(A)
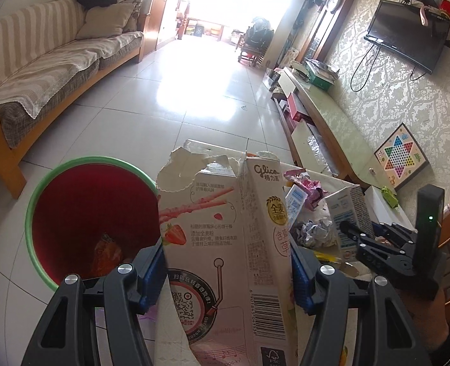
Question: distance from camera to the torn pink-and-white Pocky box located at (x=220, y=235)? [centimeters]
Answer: ~9.6 cm

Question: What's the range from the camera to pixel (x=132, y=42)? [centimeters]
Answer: ~130.0 cm

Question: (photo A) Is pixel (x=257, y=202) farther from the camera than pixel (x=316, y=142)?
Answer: No

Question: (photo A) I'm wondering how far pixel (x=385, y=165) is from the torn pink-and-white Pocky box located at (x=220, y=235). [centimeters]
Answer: ~122.3 cm

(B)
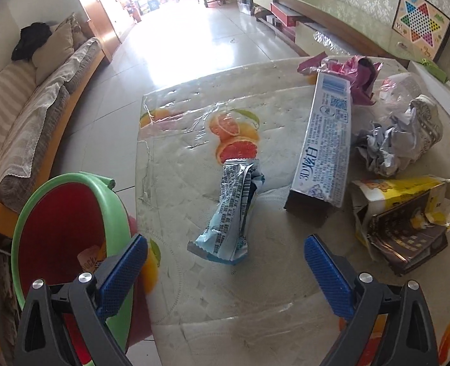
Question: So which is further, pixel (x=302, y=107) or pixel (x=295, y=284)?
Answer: Pixel (x=302, y=107)

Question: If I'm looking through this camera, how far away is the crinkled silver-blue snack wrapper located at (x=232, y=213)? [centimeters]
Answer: ~13.9 cm

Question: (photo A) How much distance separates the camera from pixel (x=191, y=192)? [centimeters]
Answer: ~10.3 cm

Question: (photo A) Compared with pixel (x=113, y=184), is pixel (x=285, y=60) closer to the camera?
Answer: No

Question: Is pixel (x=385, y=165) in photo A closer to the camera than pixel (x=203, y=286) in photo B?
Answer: No

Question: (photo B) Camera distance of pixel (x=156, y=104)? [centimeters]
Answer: ~24.9 cm

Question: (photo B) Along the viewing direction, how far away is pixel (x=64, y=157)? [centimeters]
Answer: ~94.1 cm

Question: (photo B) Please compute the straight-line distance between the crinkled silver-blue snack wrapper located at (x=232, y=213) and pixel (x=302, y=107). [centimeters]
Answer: ~15.5 cm

